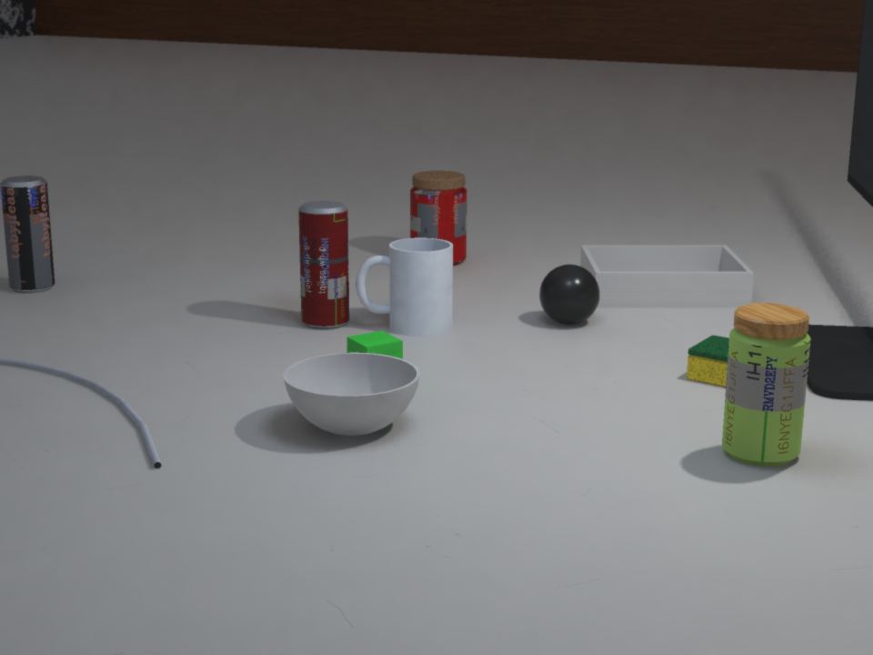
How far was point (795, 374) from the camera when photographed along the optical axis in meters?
1.062

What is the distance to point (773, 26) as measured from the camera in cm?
423.6

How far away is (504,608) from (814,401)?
1.647ft

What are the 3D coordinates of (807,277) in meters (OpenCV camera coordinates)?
(0.470, -0.064, 1.686)

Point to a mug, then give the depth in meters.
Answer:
(415, 287), 1.414 meters

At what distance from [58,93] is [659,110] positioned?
5.181 feet

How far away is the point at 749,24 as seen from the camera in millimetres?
4264

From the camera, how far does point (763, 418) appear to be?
3.509ft

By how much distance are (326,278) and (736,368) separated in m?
0.514

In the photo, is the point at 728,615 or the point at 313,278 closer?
the point at 728,615

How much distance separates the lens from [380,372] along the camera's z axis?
3.968 feet

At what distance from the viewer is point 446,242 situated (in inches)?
57.14

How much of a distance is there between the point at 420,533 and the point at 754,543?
239mm

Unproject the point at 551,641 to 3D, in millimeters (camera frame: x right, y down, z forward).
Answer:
(71, 193, 817)

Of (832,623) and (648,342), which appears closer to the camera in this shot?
(832,623)

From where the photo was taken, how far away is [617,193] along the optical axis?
2220mm

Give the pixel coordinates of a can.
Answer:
(324,264)

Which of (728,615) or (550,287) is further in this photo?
(550,287)

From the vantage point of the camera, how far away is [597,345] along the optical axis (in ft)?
4.604
